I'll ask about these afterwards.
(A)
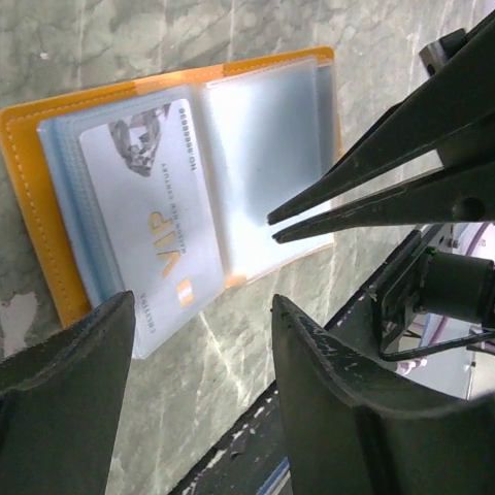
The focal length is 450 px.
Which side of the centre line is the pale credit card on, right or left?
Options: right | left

left

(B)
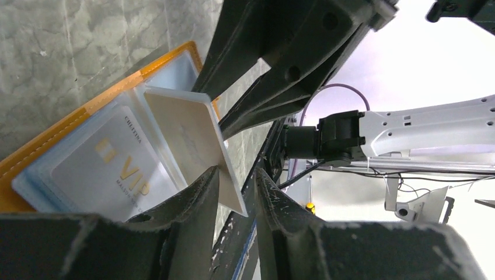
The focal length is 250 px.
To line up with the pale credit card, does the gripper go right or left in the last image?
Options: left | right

left

